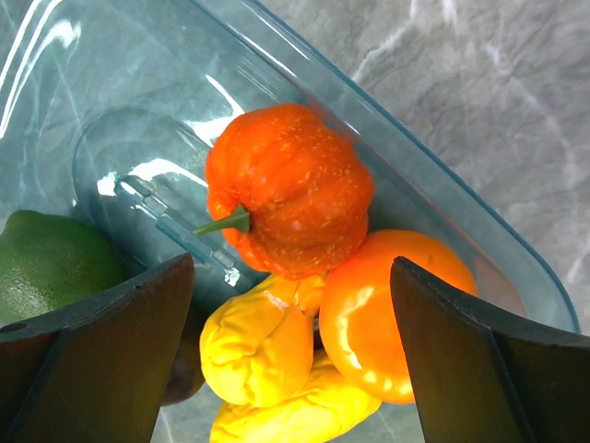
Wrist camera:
Is the gripper more to the left than the green fruit at (58, 262) is? Reply YES or NO.
NO
The gripper must shift which way to line up with the yellow pear-shaped fruit at (256, 339), left or right? Answer in a sentence.
Compared with the jaws, the yellow pear-shaped fruit at (256, 339) is off to the left.
What forward distance along the gripper's pointing direction separates the fingertips from the green fruit at (58, 262)? Use meters. Answer in a sentence.
Ignoring sideways offset, the green fruit at (58, 262) is ahead of the fingertips along the gripper's pointing direction by 0.025 m.
i need the depth for the yellow pear-shaped fruit at (256, 339)
Use meters. Answer in a sentence.
Looking through the camera, the yellow pear-shaped fruit at (256, 339) is about 0.177 m away.
